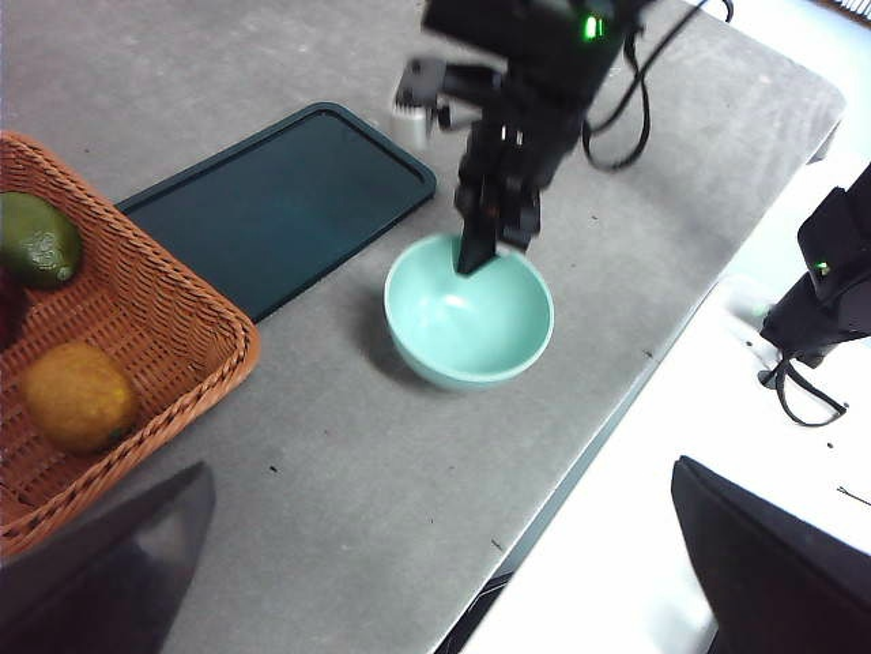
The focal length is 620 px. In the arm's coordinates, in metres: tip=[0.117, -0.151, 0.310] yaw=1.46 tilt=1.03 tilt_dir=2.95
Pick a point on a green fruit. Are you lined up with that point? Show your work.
Green fruit: at (34, 239)
Spot straight below the gripper: below the picture
Offset right in the picture: about -0.253 m
Offset up in the picture: about 0.255 m
Picture right, in the arm's axes = (cos(yaw), sin(yaw)) = (cos(1.46), sin(1.46)) = (0.111, 0.994)
Picture up, in the arm's axes = (-sin(yaw), cos(yaw)) = (-0.994, 0.111)
Move = offset right * picture right + offset up * picture up = -0.253 * (0.111, 0.994) + 0.255 * (-0.994, 0.111) = (-0.282, -0.223) m
Goal = tip + move = (0.117, -0.151) + (-0.282, -0.223) = (-0.165, -0.374) m
Length of the move = sqrt((-0.282)^2 + (-0.223)^2) = 0.360 m
Lined up (within 0.02 m)? 0.360 >= 0.02, so no
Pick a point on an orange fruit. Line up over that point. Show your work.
Orange fruit: at (79, 395)
Spot straight below the gripper: below the picture
Offset right in the picture: about -0.189 m
Offset up in the picture: about 0.143 m
Picture right, in the arm's axes = (cos(yaw), sin(yaw)) = (cos(1.46), sin(1.46)) = (0.111, 0.994)
Picture up, in the arm's axes = (-sin(yaw), cos(yaw)) = (-0.994, 0.111)
Move = offset right * picture right + offset up * picture up = -0.189 * (0.111, 0.994) + 0.143 * (-0.994, 0.111) = (-0.163, -0.172) m
Goal = tip + move = (0.117, -0.151) + (-0.163, -0.172) = (-0.046, -0.323) m
Length of the move = sqrt((-0.163)^2 + (-0.172)^2) = 0.237 m
Lined up before moving (within 0.02 m)? 0.237 >= 0.02, so no
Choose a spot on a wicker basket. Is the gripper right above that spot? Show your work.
Wicker basket: at (151, 320)
Spot straight below the gripper: below the picture
Offset right in the picture: about -0.179 m
Offset up in the picture: about 0.227 m
Picture right, in the arm's axes = (cos(yaw), sin(yaw)) = (cos(1.46), sin(1.46)) = (0.111, 0.994)
Picture up, in the arm's axes = (-sin(yaw), cos(yaw)) = (-0.994, 0.111)
Move = offset right * picture right + offset up * picture up = -0.179 * (0.111, 0.994) + 0.227 * (-0.994, 0.111) = (-0.246, -0.153) m
Goal = tip + move = (0.117, -0.151) + (-0.246, -0.153) = (-0.129, -0.304) m
Length of the move = sqrt((-0.246)^2 + (-0.153)^2) = 0.290 m
Lined up (within 0.02 m)? 0.290 >= 0.02, so no
